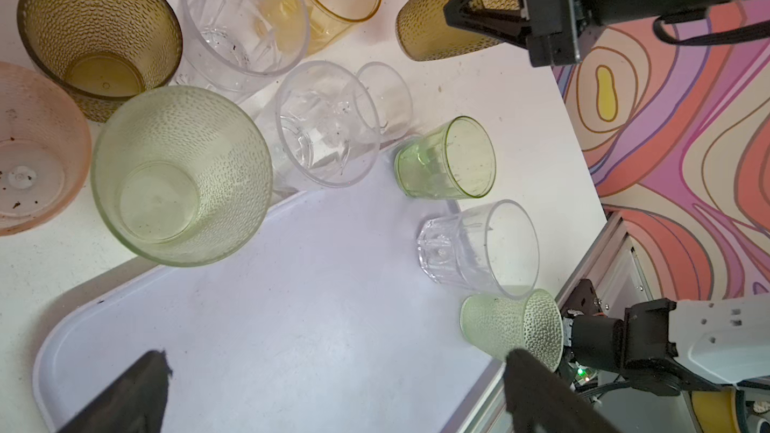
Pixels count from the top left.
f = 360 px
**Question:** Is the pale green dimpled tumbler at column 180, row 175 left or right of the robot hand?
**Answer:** Confirmed: left.

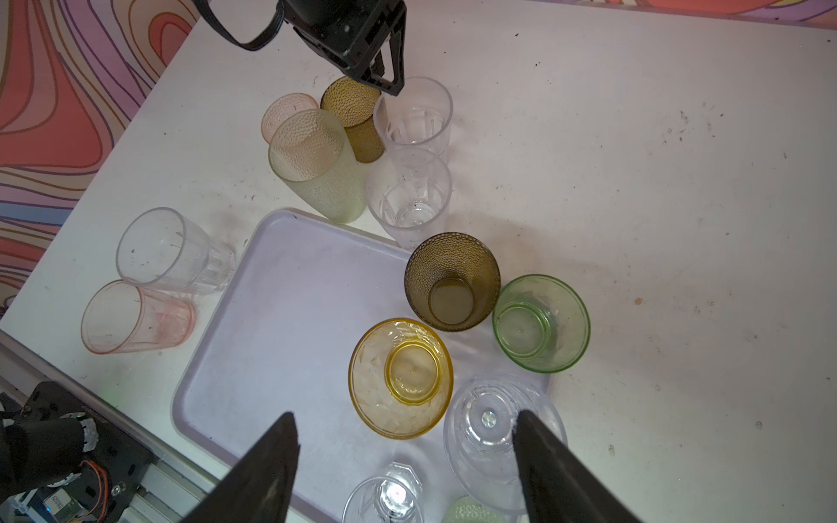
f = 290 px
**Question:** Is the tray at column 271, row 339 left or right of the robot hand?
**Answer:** Confirmed: left.

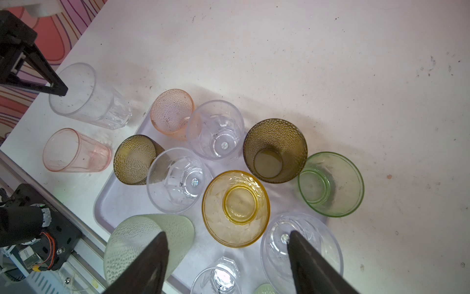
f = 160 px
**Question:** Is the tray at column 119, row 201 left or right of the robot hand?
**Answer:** Confirmed: left.

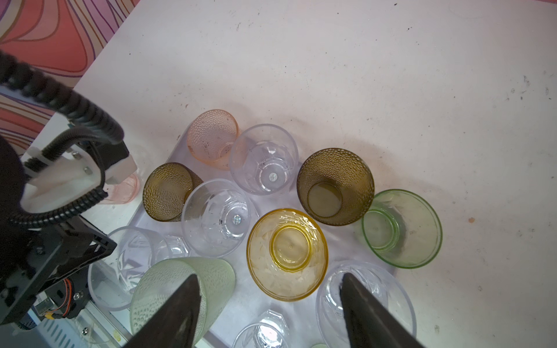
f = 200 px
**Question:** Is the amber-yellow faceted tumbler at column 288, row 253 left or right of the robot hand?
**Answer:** Confirmed: right.

